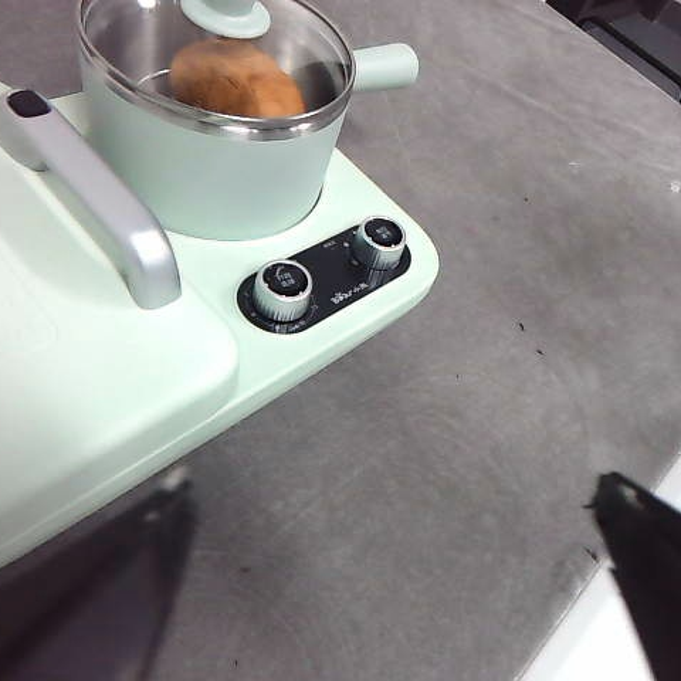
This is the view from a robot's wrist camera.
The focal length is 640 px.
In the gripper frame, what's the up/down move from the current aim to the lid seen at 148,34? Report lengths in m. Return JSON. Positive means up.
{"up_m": 0.107}

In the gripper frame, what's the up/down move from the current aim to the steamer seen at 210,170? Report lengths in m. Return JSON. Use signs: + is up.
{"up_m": 0.034}

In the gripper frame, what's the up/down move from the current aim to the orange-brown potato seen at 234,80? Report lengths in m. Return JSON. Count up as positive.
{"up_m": 0.081}

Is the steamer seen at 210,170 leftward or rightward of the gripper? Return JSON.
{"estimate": "left"}

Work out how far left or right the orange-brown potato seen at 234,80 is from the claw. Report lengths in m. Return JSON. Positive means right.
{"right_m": -0.094}

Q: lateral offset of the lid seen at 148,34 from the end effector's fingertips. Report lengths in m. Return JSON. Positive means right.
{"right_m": -0.149}

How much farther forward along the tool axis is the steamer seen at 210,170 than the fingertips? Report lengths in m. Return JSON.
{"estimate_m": 0.264}

